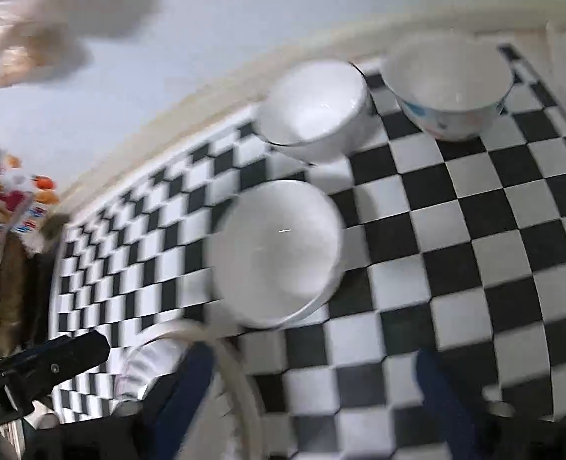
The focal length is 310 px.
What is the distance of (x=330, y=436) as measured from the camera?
218 mm

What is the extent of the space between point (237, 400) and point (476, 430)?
0.702 feet

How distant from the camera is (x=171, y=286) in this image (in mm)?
368

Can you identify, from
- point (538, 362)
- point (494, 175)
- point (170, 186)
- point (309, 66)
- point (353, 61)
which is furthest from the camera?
point (170, 186)

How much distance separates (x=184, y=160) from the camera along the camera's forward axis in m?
0.45

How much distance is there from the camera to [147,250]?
0.42m

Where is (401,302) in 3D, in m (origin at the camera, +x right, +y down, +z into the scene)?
(0.098, 0.059, 0.234)

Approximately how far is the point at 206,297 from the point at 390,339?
20.5 cm

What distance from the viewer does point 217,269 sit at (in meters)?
0.27

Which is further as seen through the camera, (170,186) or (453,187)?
(170,186)

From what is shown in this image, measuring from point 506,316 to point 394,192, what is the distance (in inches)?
5.92

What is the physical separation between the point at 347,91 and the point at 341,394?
290 millimetres

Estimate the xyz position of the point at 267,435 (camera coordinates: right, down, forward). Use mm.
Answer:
(-19, 195, 244)

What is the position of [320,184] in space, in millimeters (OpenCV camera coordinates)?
(38, -47, 312)

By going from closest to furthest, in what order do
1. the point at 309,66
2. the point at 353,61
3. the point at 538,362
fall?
the point at 538,362
the point at 309,66
the point at 353,61

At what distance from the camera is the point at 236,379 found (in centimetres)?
23.6

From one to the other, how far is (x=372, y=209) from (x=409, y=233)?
4.3 cm

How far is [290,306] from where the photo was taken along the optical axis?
9.85 inches

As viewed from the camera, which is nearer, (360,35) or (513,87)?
(513,87)

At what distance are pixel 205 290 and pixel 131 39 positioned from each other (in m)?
0.34

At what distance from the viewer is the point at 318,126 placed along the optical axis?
0.33 meters

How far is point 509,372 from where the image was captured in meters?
0.17

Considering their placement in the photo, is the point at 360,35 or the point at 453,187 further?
the point at 360,35
